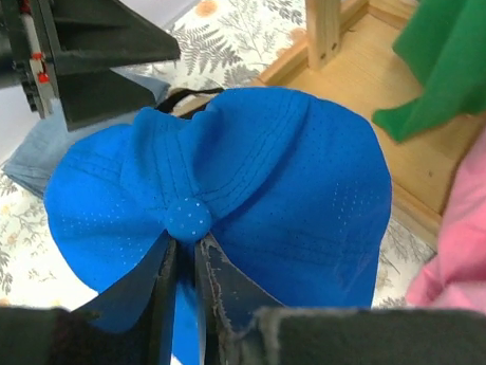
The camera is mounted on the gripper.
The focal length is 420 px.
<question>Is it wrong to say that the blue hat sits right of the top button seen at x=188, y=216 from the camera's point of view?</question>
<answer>no</answer>
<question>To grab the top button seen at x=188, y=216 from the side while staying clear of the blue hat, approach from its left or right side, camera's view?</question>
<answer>left</answer>
